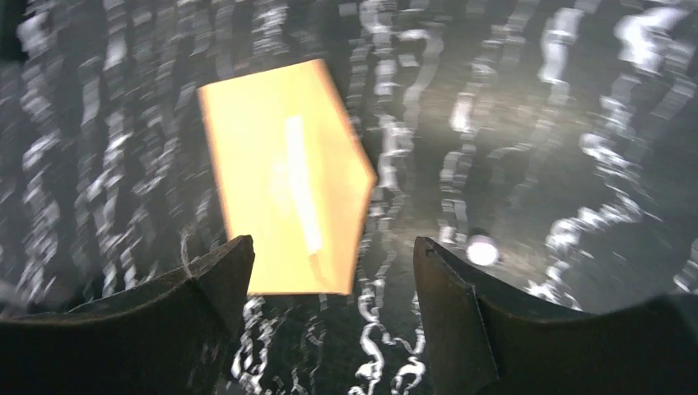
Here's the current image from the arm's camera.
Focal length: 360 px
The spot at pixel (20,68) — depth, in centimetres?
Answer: Approx. 42.9 centimetres
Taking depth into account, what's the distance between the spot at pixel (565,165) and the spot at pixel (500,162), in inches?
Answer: Approx. 1.9 inches
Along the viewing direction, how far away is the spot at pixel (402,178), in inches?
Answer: Approx. 12.4 inches
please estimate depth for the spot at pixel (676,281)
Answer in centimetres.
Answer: Approx. 26.9 centimetres
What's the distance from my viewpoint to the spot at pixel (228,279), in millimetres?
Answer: Approx. 118 millimetres
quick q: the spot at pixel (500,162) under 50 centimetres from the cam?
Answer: Yes
